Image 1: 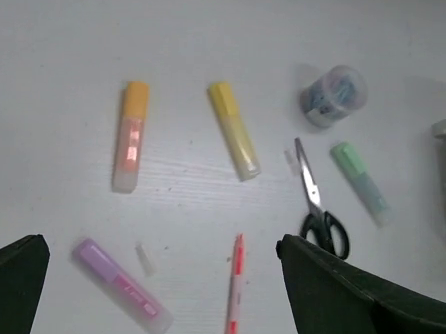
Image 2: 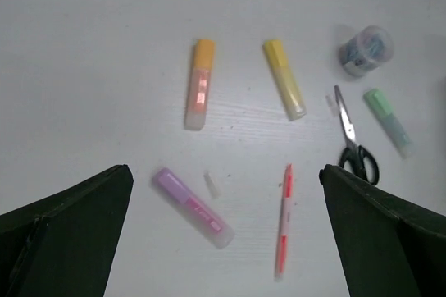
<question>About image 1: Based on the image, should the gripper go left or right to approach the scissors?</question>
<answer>right</answer>
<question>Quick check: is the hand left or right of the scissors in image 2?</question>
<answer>left</answer>
